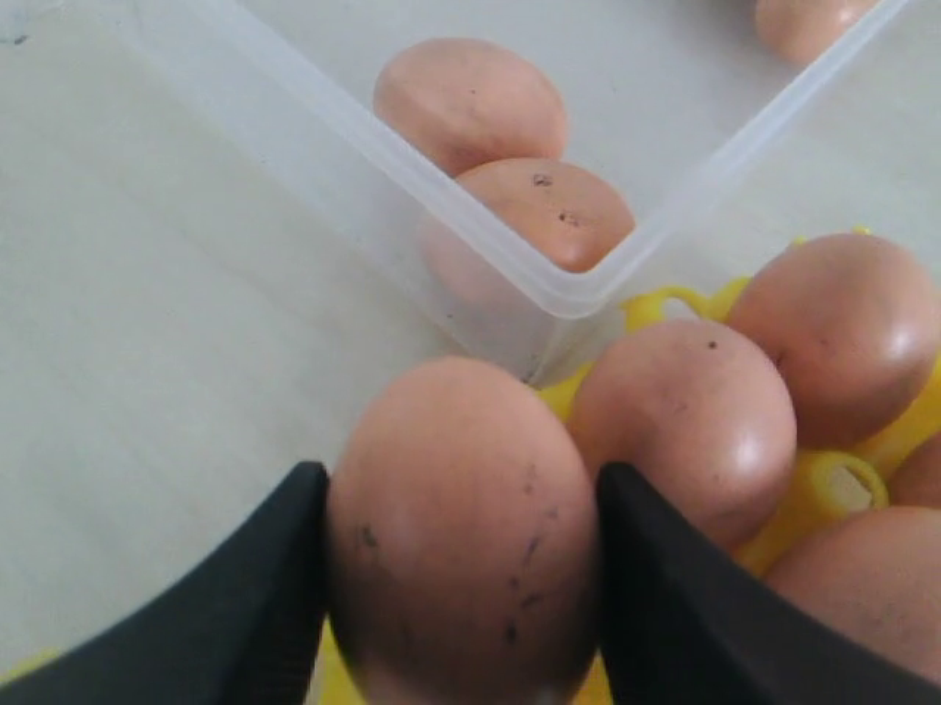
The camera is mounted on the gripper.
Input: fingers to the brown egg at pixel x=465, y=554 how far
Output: 32mm
